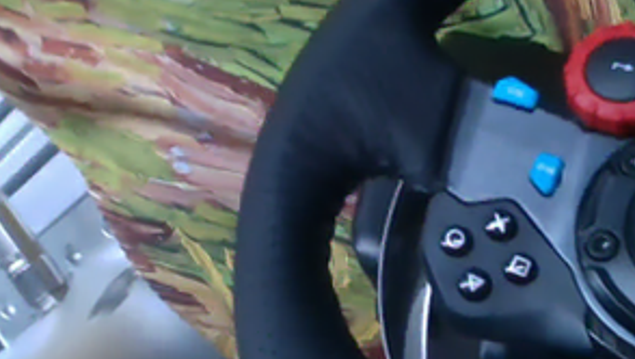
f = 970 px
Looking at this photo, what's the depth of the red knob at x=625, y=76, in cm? 28.3cm
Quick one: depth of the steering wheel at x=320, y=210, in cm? 30.2cm
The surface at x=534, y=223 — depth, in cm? 28.5cm
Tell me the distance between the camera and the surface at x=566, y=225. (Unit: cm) 28.1cm
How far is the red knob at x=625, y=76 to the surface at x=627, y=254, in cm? 5.3cm
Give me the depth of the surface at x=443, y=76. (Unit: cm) 30.3cm
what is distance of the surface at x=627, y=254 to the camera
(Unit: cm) 27.0cm
